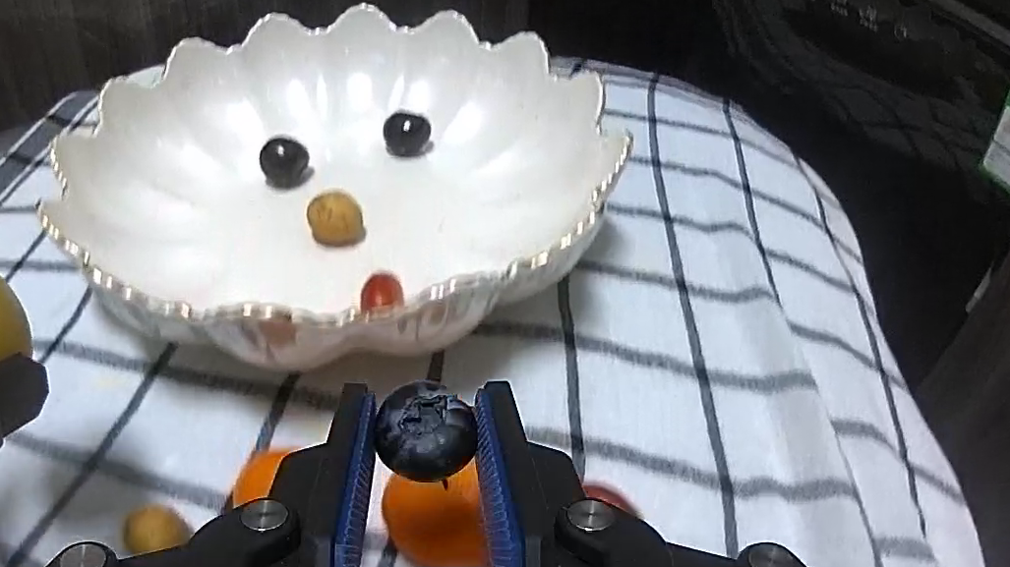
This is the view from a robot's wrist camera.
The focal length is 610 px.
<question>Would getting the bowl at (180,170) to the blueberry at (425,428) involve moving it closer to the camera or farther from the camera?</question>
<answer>Closer.</answer>
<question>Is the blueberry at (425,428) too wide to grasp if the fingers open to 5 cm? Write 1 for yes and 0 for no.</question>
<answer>0</answer>
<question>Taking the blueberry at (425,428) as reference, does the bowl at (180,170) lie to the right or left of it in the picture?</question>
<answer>Left.</answer>
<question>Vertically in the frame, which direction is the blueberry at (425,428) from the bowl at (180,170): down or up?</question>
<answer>Down.</answer>
